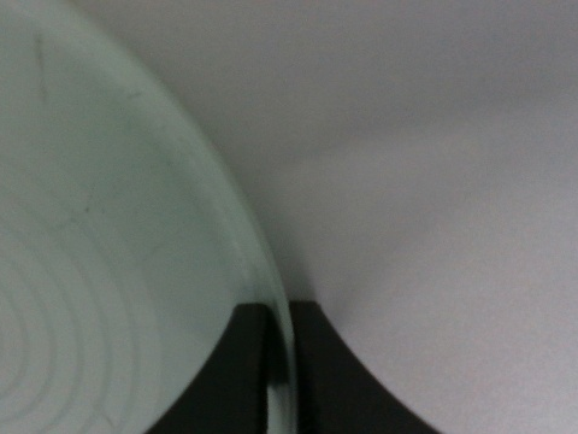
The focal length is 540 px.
From the mint bowl at pixel 33,241, how far is the point at 287,75?
Approx. 68 millimeters
From the point at 271,281, how far is the point at 363,48?
Approx. 50 millimeters
From the point at 124,153, how far is the point at 449,248?
Approx. 68 millimeters
From the point at 389,89, how far is the point at 524,288?
Approx. 46 millimeters
Depth order question: does the mint bowl at pixel 33,241 come after the point at 363,48 going away from the camera?
Yep
What's the depth of the point at 389,89 in this frame?
Approx. 100 millimeters
the point at 449,248 further than 60 millimeters from cam
Yep
I'd like the distance from the camera to the point at 124,153.
Approx. 112 millimeters
